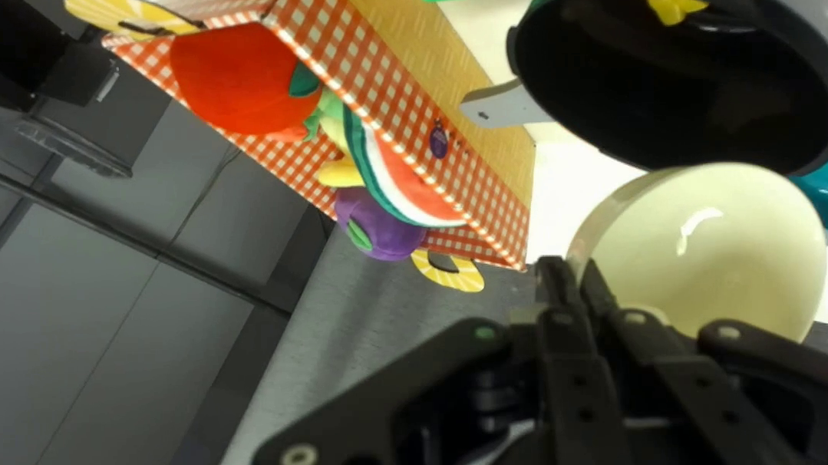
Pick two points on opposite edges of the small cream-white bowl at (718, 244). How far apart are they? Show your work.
True size: about 7.8 cm
Opposite edges: (570, 246), (827, 254)
Size in pixels = sqrt((827 - 570)^2 + (254 - 246)^2) = 257 px
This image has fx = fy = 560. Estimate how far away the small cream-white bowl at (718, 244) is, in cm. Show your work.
Depth = focal length * true size / size in pixels = 560 * 7.8 / 257 = 17.0 cm
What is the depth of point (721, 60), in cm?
26.1
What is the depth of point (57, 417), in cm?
218.1
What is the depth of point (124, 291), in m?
2.30
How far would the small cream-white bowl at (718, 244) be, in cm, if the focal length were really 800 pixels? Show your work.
Depth = focal length * true size / size in pixels = 800 * 7.8 / 257 = 24.3 cm
